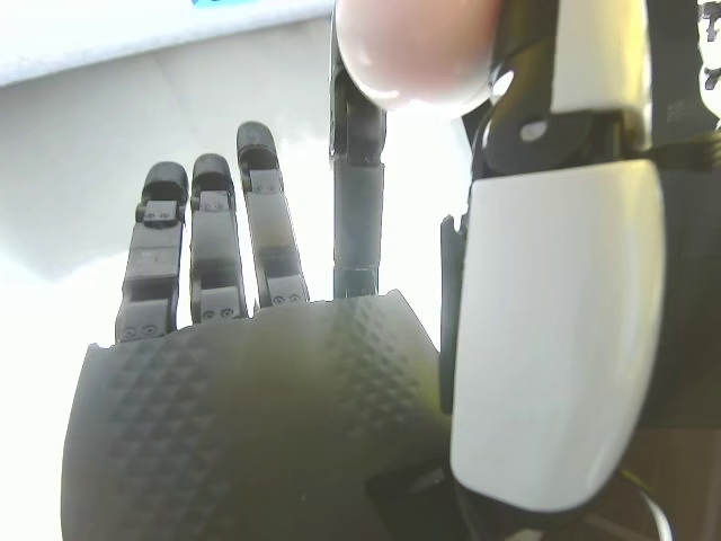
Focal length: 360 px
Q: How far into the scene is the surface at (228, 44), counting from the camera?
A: 13.3 in.
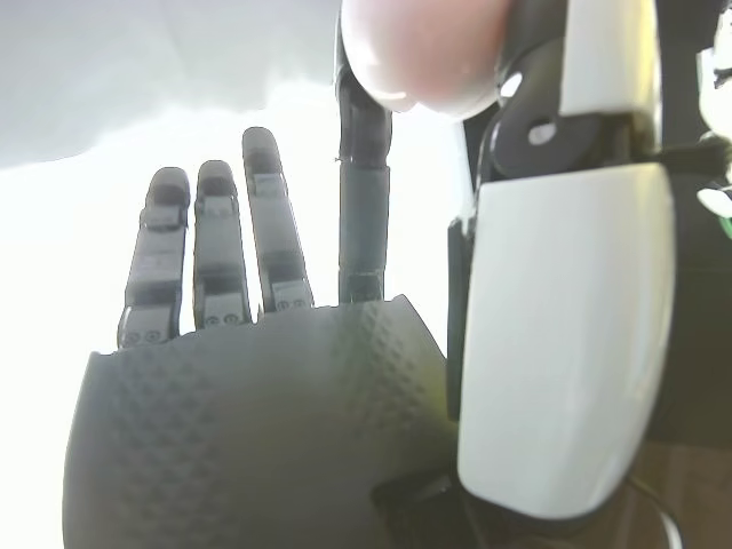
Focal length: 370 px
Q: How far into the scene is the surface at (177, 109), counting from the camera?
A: 11.0 in.
